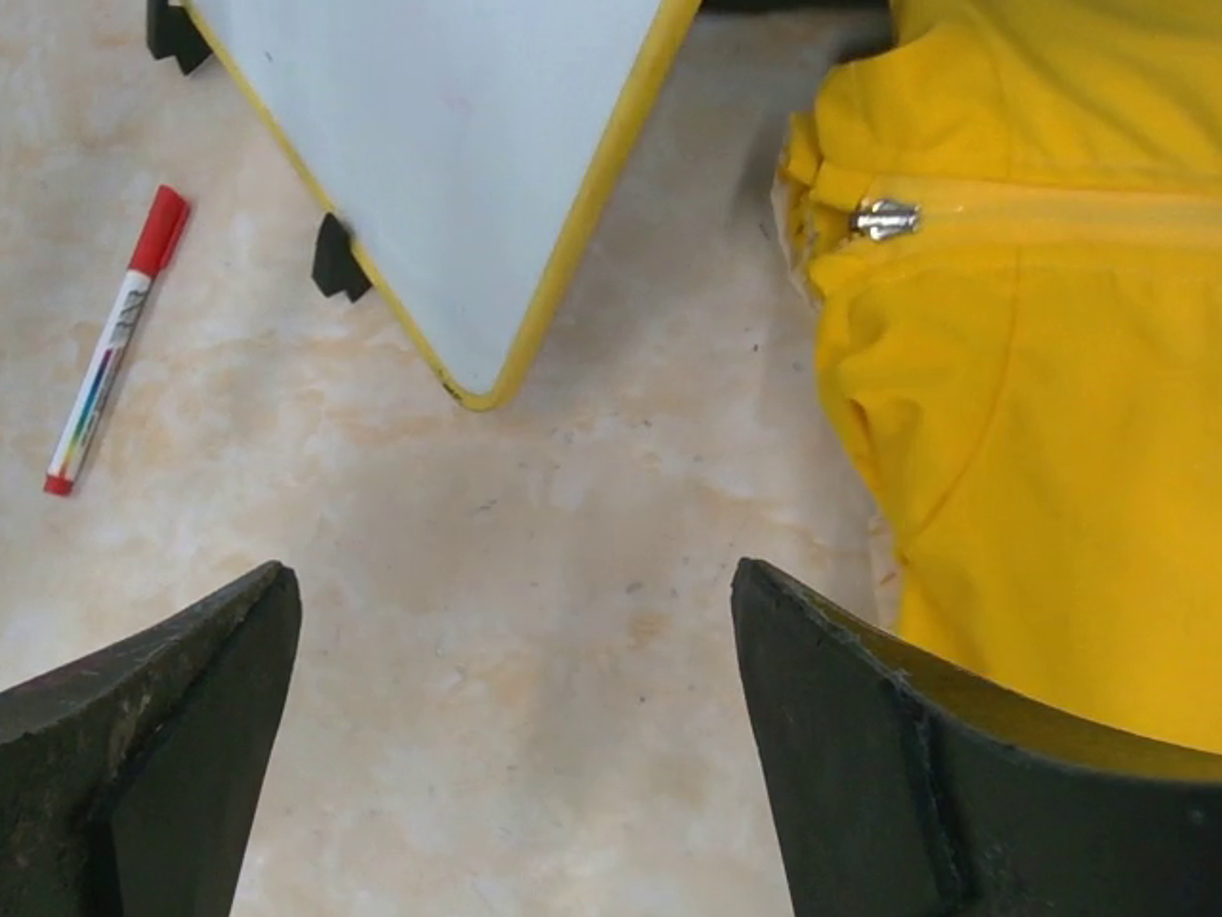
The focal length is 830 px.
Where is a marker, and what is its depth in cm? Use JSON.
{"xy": [170, 209], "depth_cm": 36.0}
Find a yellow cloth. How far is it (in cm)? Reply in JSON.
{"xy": [1087, 342], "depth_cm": 20.3}
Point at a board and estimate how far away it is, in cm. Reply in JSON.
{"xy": [451, 109], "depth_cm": 23.5}
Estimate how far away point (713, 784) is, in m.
0.259
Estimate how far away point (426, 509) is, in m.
0.305
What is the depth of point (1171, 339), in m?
0.204
